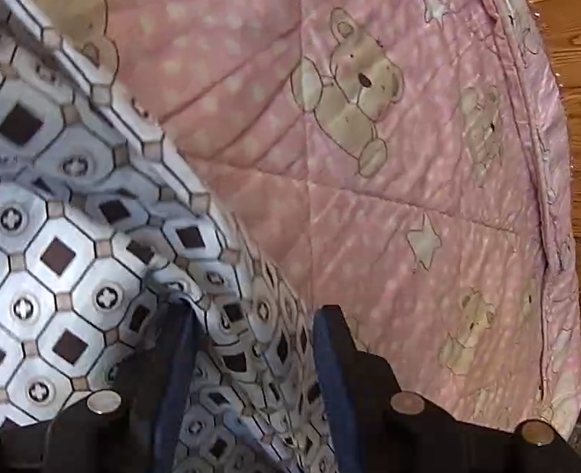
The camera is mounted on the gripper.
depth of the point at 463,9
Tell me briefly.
It's roughly 22.2 centimeters from the lens.
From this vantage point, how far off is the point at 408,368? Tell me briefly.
About 21.5 centimeters from the camera.
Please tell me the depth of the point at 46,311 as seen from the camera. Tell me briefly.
Depth: 9.6 centimeters.
